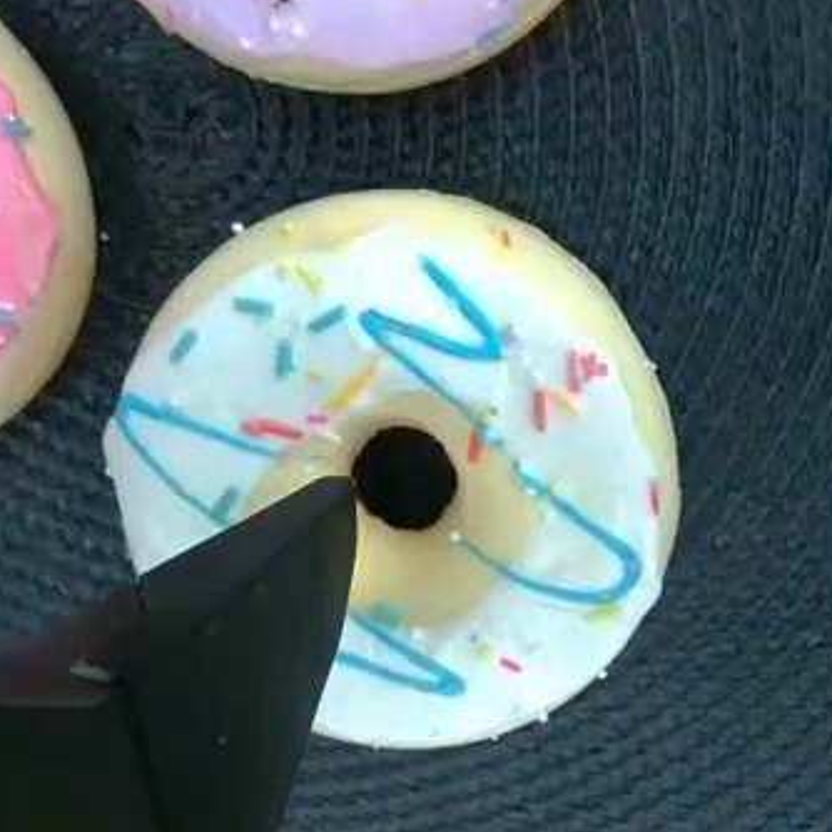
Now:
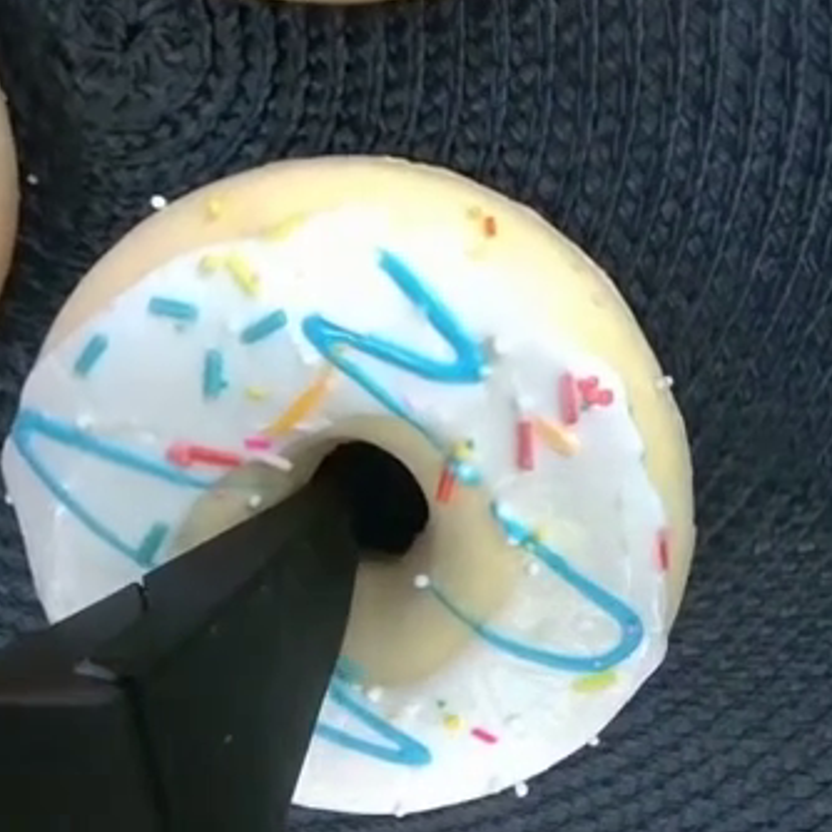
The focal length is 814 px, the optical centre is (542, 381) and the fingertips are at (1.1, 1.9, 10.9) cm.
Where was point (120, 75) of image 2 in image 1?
[181, 150]
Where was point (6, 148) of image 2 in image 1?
[88, 213]
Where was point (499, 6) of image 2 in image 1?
[494, 92]
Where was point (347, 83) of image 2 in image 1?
[370, 155]
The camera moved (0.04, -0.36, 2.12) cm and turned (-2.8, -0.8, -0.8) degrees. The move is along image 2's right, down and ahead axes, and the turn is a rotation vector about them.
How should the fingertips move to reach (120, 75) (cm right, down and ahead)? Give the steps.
In image 1: (181, 150)
Lens distortion: small
Without the rotation = (181, 150) rotated by (2.8, 0.8, 0.8) degrees = (193, 103)
Disparity in x = 193 - 120 = 73 px
Pixels from centre = 193 - 542 = -349 px
Depth = (focal length · move right - pixels from centre · move ahead) / disparity = (814 · 0.04 - (-349) · 2.12) / 73 = (32.56 - (-739.88)) / 73 = 772.44 / 73 = 10.6 cm
Right of the camera = (x - centre x) · depth / focal length = (120 - 542) · 10.6 / 814 = -5.5 cm
Down from the camera = (y - centre y) · depth / focal length = (75 - 381) · 10.6 / 814 = -4.0 cm
Offset = (right, down, depth) - fingertips = (-5.5, -4.0, 10.6) - (1.1, 1.9, 10.9) = (-6.6, -5.9, -0.3) cm
Would closing now pinch that exact spot? no
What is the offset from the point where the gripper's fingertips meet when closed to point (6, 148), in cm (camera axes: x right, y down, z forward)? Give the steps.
In image 1: (88, 213)
Lens distortion: small
Without the rotation = (88, 213) rotated by (2.8, 0.8, 0.8) degrees = (100, 166)
Disparity in x = 100 - 6 = 94 px
Pixels from centre = 100 - 542 = -442 px
Depth = (focal length · move right - pixels from centre · move ahead) / disparity = (814 · 0.04 - (-442) · 2.12) / 94 = (32.56 - (-937.04)) / 94 = 969.6 / 94 = 10.3 cm
Right of the camera = (x - centre x) · depth / focal length = (6 - 542) · 10.3 / 814 = -6.8 cm
Down from the camera = (y - centre y) · depth / focal length = (148 - 381) · 10.3 / 814 = -2.9 cm
Offset = (right, down, depth) - fingertips = (-6.8, -2.9, 10.3) - (1.1, 1.9, 10.9) = (-7.9, -4.8, -0.6) cm
Would closing now pinch that exact spot? no
